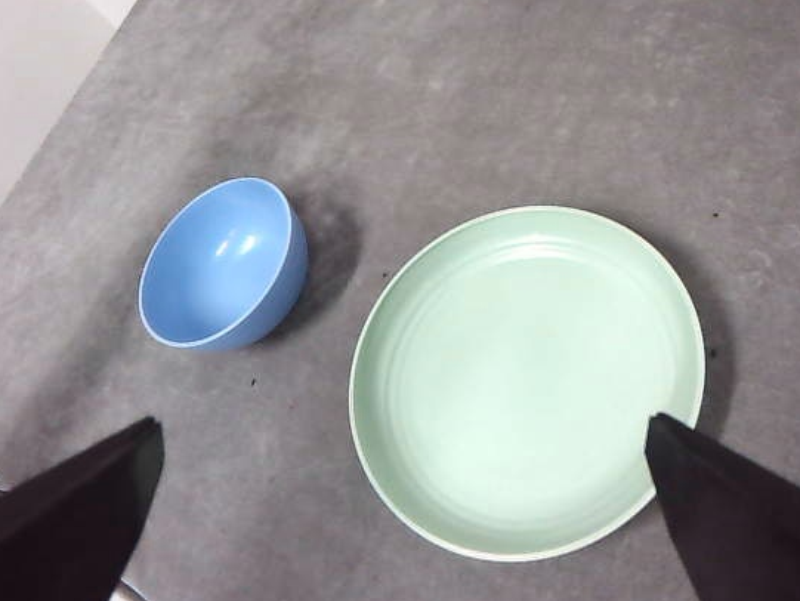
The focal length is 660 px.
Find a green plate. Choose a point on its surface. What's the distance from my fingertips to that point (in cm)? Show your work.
Where the fingertips would meet: at (410, 436), depth ~ 12.3 cm
Green plate: at (527, 375), depth ~ 37.6 cm
Ahead = object depth - fingertip depth = 37.6 - 12.3 = 25.3 cm
Right of the fingertips ~ 6.8 cm
Down from the fingertips ~ 2.6 cm
Total distance = sqrt(ahead**2 + right**2 + down**2) = sqrt(25.3**2 + 6.8**2 + 2.6**2) = 26.3 cm
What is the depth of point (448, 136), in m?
0.494
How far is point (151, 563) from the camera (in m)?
0.442
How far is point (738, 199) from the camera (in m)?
0.371
